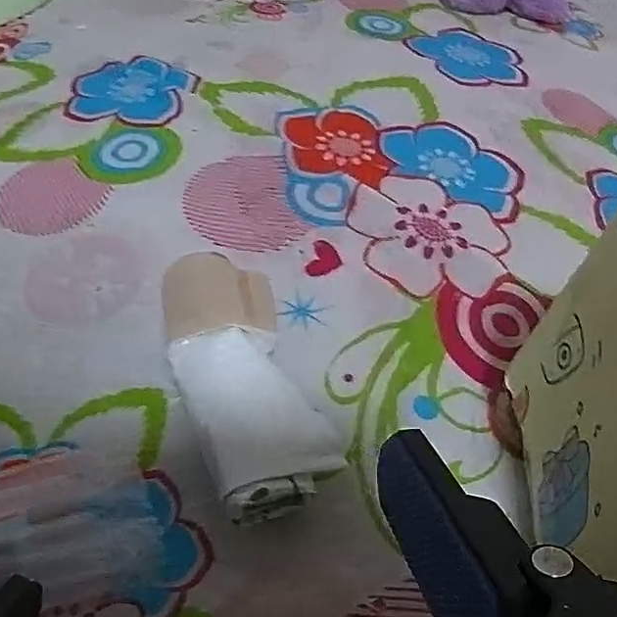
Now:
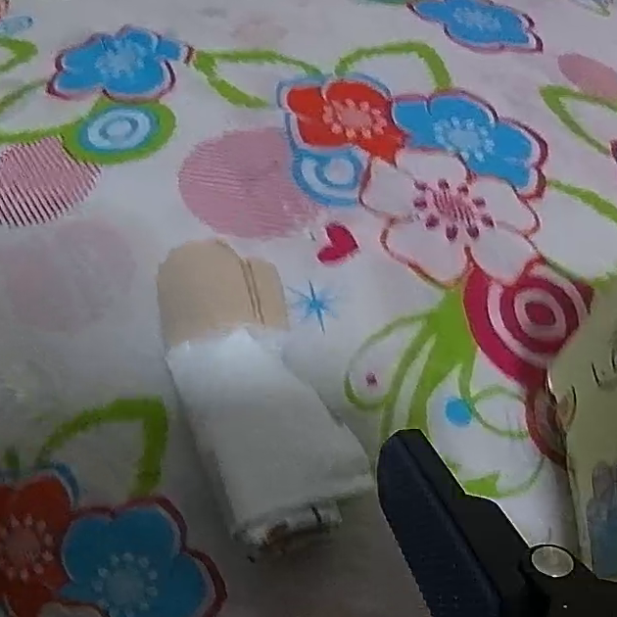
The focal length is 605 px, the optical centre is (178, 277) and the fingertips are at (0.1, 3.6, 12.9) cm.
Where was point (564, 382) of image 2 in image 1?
[519, 381]
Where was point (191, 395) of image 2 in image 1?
[189, 385]
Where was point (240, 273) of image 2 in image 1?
[236, 283]
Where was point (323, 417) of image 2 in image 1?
[304, 407]
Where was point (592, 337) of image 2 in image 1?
[541, 340]
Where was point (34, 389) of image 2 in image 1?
[49, 378]
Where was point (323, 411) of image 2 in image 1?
[304, 402]
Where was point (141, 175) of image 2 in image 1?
[149, 194]
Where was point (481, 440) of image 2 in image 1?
[445, 432]
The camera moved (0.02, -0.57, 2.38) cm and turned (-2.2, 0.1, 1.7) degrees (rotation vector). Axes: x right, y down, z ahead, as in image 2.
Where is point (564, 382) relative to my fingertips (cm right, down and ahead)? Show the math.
Match in image 1: (519, 381)
Lens distortion: too large to triangulate
Estimated depth: about 12.9 cm
Right of the camera: about 9.8 cm
Down from the camera: about 2.7 cm
From the fingertips = (right, down, depth) - fingertips = (9.8, 2.7, 12.9) - (0.1, 3.6, 12.9) = (9.7, -0.9, 0.0) cm
Is that point where the fingertips would close? no
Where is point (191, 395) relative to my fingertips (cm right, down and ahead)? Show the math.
Match in image 1: (189, 385)
Lens distortion: small
Corrected for the turn = (189, 385) rotated by (2.2, -0.1, -1.7) degrees = (191, 361)
Shift in y = 361 - 395 = -34 px
Pixels from centre = 361 - 277 = 84 px
Depth = (focal length * move down - pixels from centre * move ahead) / shift = (605 * (-0.57) - 84 * 2.38) / (-34) = (-344.85 - 199.92) / (-34) = -544.77 / (-34) = 16.0 cm
Right of the camera = (x - centre x) * depth / focal length = (191 - 178) * 16.0 / 605 = 0.3 cm
Down from the camera = (y - centre y) * depth / focal length = (395 - 277) * 16.0 / 605 = 3.1 cm
From the fingertips = (right, down, depth) - fingertips = (0.3, 3.1, 16.0) - (0.1, 3.6, 12.9) = (0.2, -0.5, 3.1) cm
Is that point where the fingertips would close? no
